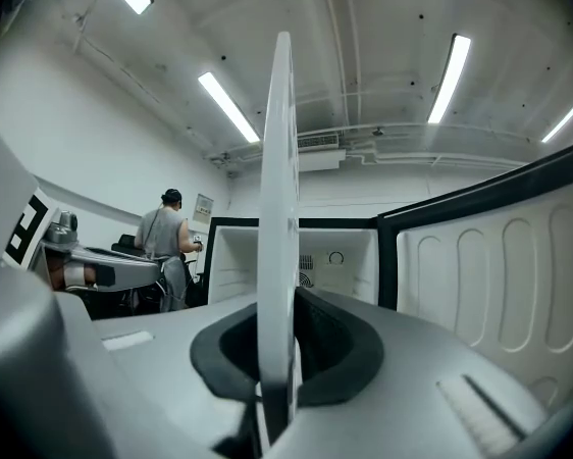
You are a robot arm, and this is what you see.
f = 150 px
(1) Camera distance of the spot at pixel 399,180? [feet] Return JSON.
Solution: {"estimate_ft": 7.8}
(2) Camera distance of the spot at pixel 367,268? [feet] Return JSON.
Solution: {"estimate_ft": 1.0}
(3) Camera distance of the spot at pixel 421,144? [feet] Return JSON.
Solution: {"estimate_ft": 6.5}
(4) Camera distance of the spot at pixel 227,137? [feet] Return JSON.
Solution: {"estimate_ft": 8.7}
